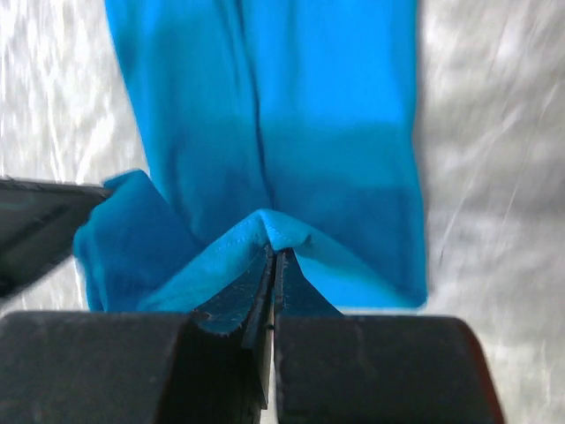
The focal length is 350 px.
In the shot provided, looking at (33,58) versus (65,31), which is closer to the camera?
(65,31)

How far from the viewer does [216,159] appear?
0.242 metres

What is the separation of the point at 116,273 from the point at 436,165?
174 millimetres

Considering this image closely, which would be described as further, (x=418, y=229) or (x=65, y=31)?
(x=65, y=31)

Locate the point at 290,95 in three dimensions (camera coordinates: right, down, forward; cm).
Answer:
(0.1, -6.7, 20.5)

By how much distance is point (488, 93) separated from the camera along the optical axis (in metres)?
0.165

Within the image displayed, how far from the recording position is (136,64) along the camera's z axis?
0.254 m

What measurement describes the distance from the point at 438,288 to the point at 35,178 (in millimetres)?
417

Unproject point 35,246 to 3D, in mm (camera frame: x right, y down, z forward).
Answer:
(-129, 19, 174)

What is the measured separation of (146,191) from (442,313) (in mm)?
191

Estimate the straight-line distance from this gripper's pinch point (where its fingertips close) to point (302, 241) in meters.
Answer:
0.012

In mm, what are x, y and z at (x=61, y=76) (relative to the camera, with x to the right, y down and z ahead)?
(-204, -119, 306)

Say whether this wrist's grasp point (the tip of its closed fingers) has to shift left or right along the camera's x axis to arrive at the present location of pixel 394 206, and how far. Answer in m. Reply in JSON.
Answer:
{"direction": "right", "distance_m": 0.065}

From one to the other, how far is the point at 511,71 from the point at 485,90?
13 mm

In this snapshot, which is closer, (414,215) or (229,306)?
(229,306)

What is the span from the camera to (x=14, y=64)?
33.3 cm

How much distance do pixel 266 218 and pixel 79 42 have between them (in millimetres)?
256

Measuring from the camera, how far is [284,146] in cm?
21.5

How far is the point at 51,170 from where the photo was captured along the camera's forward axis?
0.359m

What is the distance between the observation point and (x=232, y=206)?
0.247 metres

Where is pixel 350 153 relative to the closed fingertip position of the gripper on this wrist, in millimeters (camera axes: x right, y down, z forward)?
(40, -51, 49)

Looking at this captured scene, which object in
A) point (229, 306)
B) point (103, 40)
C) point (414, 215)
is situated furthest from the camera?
point (103, 40)

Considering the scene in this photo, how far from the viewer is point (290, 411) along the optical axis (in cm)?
2.9

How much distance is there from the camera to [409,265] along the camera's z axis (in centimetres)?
20.1

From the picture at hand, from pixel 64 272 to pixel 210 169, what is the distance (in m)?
0.294

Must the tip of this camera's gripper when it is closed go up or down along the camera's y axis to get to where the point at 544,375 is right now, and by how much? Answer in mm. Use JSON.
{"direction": "down", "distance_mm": 75}

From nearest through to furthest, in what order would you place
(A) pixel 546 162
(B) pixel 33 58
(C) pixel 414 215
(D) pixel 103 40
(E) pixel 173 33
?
(A) pixel 546 162 → (C) pixel 414 215 → (E) pixel 173 33 → (D) pixel 103 40 → (B) pixel 33 58
